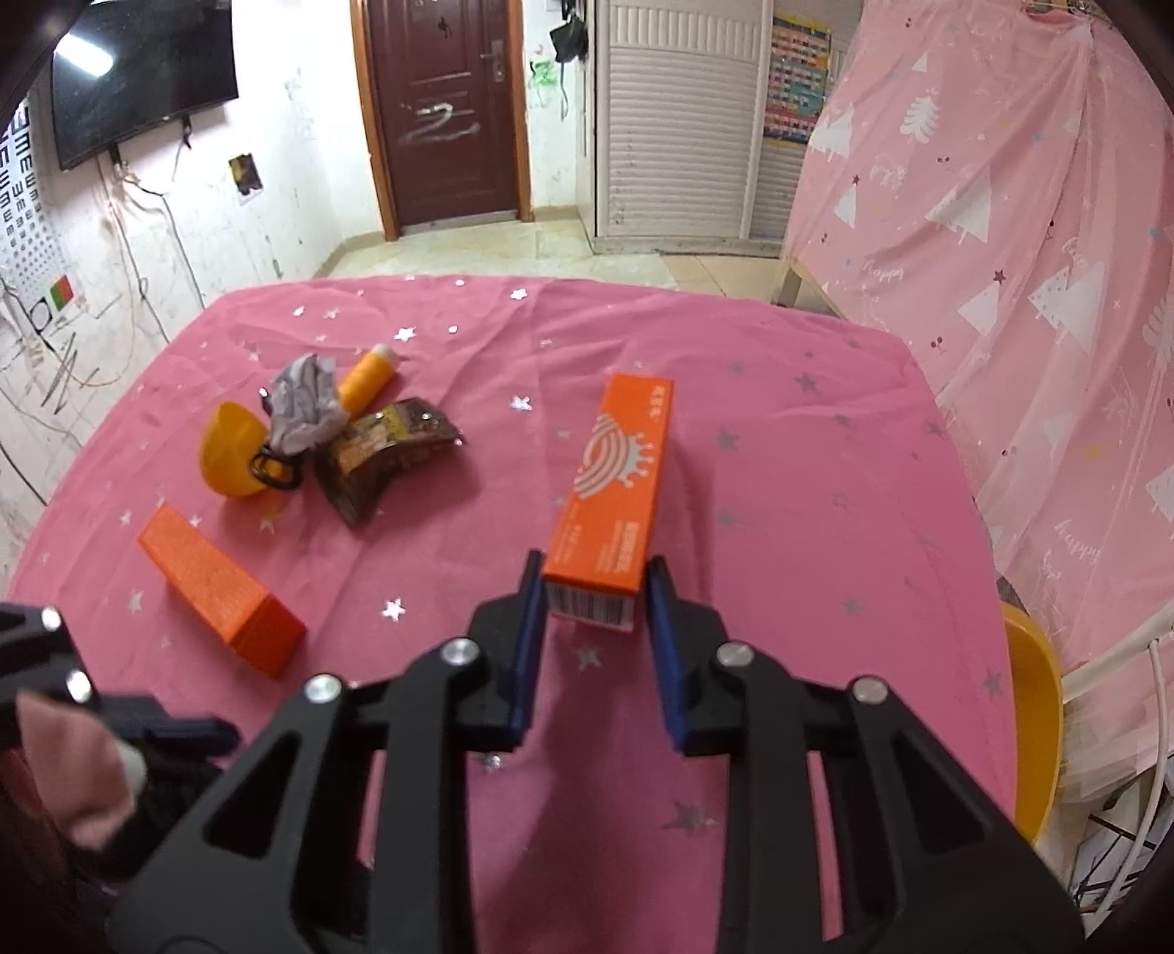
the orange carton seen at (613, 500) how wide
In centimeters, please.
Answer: Probably around 2.3 centimeters.
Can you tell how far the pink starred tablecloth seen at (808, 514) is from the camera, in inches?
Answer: 6.1 inches from the camera.
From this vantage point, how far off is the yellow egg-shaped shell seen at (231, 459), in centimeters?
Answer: About 13.6 centimeters from the camera.
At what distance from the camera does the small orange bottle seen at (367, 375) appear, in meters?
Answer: Depth: 0.189 meters.
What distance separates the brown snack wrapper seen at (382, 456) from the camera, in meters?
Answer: About 0.151 meters.
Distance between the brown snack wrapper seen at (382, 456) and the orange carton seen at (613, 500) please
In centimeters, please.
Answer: Just about 8.8 centimeters.
